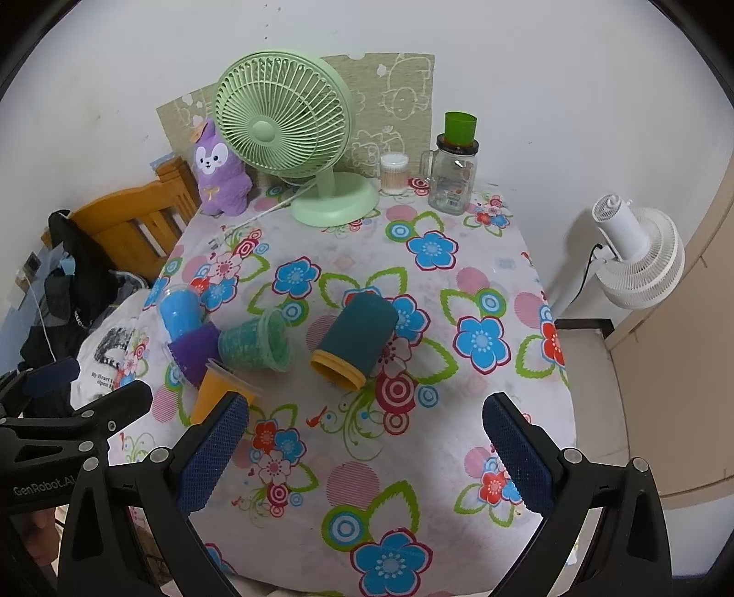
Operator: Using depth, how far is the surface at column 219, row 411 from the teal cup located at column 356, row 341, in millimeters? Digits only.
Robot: 219
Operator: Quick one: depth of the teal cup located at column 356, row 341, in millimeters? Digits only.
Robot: 304
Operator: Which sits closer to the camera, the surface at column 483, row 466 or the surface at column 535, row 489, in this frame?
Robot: surface at column 535, row 489
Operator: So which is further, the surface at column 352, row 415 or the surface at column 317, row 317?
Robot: surface at column 317, row 317
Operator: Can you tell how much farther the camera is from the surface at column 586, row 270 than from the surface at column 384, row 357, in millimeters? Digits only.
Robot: 198
